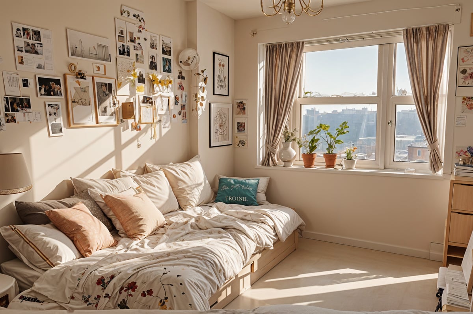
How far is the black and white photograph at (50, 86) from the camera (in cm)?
258.8
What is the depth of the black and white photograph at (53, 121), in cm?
263.9
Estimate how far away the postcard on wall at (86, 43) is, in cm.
285.7
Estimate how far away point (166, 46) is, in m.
3.660
